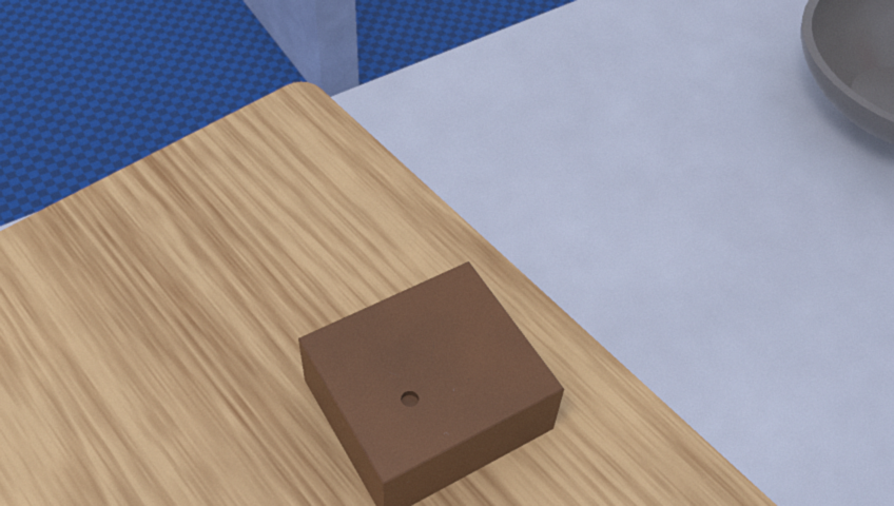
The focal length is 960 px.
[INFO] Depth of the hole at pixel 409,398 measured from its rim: 0.3 centimetres
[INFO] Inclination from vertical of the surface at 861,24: 47 deg
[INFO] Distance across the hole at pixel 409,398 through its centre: 0.7 centimetres
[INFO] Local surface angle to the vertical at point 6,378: 90 deg
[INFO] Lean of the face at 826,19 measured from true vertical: 35 deg
